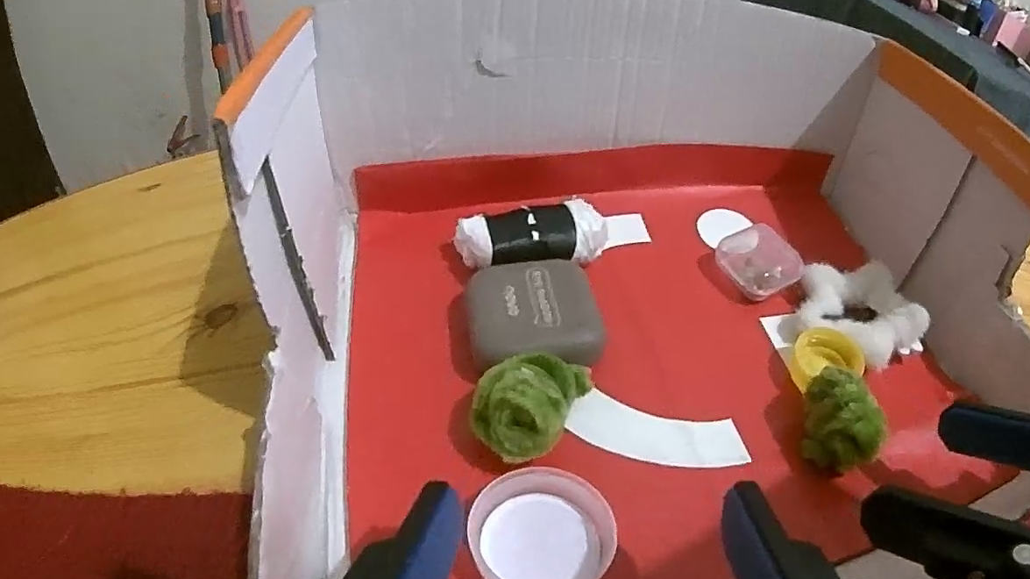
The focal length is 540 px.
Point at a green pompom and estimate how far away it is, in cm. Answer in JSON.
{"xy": [524, 405], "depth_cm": 15.2}
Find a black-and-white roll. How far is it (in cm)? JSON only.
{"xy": [533, 234], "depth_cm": 21.0}
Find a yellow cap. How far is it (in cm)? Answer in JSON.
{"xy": [828, 353], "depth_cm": 20.5}
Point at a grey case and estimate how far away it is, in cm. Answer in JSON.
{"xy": [535, 313], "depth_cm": 18.9}
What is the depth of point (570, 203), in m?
0.229
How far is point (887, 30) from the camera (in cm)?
74.3
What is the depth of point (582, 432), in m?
0.181
